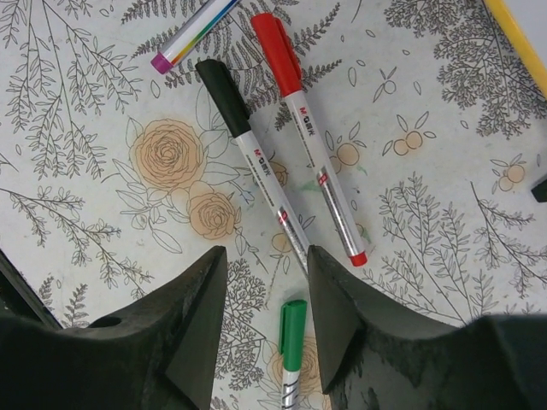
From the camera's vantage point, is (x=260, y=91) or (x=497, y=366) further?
(x=260, y=91)

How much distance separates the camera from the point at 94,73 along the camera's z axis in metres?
0.20

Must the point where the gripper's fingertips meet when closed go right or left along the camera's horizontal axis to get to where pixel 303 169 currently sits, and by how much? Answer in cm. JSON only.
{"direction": "right", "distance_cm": 2.0}

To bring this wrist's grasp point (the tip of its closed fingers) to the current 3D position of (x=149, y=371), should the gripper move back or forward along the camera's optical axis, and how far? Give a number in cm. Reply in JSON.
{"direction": "back", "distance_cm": 9.3}

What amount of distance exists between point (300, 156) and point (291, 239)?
46 mm

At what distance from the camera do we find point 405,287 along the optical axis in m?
0.22

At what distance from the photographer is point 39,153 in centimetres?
20.3

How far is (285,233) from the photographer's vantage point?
7.97 inches

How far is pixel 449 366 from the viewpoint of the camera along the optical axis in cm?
3.9

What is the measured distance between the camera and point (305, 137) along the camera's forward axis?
0.19 metres

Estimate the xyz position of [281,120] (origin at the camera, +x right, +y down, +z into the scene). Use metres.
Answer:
(0.004, -0.046, 0.201)

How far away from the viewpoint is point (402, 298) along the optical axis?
0.22m

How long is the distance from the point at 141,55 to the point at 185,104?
3.4cm

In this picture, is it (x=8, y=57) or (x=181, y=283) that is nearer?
(x=181, y=283)

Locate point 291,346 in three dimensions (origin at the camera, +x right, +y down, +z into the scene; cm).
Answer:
(1.0, 8.1, 21.0)

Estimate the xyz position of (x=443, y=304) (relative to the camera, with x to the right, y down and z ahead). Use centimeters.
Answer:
(10.0, 5.9, 21.8)

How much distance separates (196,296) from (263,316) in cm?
13.3

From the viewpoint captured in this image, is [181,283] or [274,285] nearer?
[181,283]

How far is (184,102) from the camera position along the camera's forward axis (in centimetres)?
19.9

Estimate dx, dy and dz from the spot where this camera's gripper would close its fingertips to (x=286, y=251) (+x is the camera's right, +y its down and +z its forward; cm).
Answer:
(1.0, 0.7, 6.3)

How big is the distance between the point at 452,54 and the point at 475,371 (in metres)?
0.20

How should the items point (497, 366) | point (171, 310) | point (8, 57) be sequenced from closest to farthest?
1. point (497, 366)
2. point (171, 310)
3. point (8, 57)

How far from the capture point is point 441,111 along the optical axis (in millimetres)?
201

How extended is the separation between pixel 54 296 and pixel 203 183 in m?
0.11

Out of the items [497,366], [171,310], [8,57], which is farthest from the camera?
[8,57]

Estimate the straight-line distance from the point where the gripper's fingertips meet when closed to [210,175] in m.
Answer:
0.07

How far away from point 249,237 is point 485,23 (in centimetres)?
17.0
